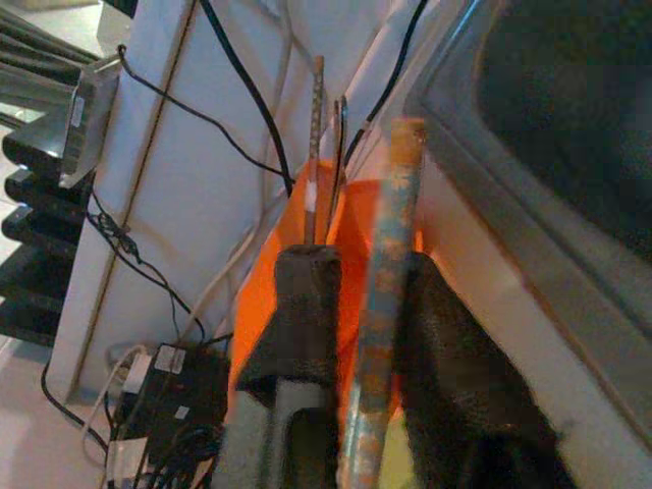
What's the distance to the patterned chopstick located at 382,306 from the camera position? 8.0 centimetres
Can you estimate how far the patterned chopstick located at 382,306 is from the spot at pixel 616,433? 9.7 centimetres
The spot at pixel 283,168 or the spot at pixel 614,318, which one's closer? The spot at pixel 614,318
